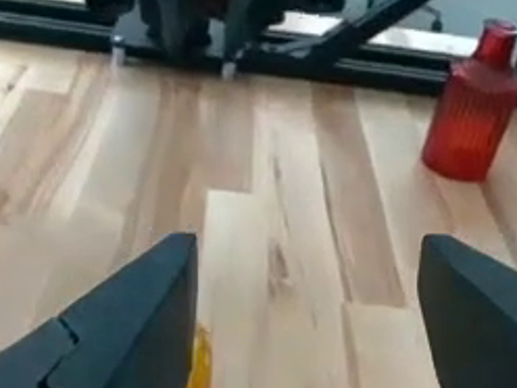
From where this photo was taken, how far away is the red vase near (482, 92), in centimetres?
52.6 cm

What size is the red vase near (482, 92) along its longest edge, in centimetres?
13.2 cm

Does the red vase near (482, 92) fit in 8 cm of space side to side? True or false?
True

